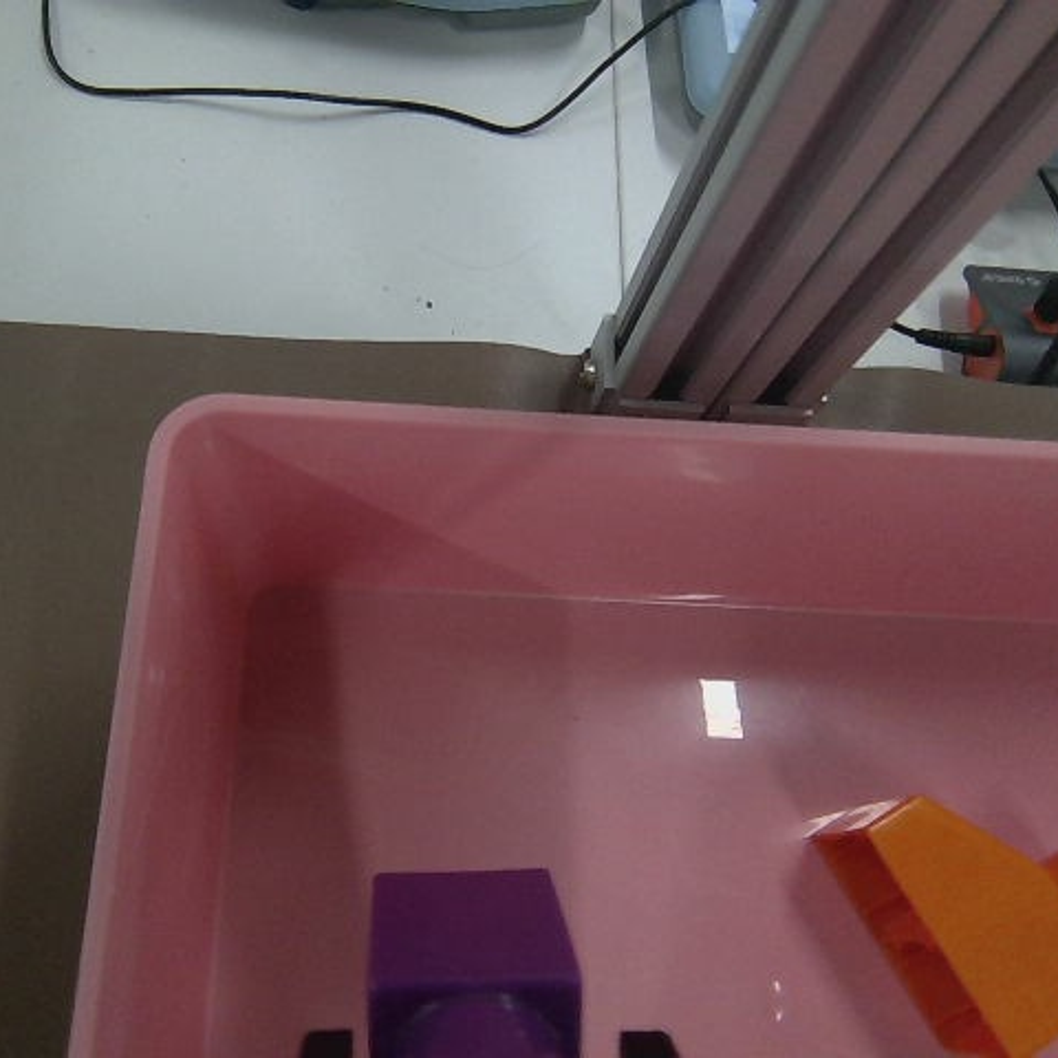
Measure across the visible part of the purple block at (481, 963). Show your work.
Physical size ≈ 2.9 cm
Opposite edges: (371, 963), (576, 963)
Size in the image = 576 - 371 = 205 px
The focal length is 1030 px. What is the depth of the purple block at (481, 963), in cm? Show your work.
Distance = focal length · physical size / size in the image = 1030 · 2.9 / 205 = 14.6 cm
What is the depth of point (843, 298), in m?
0.26
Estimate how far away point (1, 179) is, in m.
0.48
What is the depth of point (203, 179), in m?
0.48
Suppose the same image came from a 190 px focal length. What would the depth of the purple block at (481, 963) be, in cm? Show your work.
Distance = focal length · physical size / size in the image = 190 · 2.9 / 205 = 2.7 cm
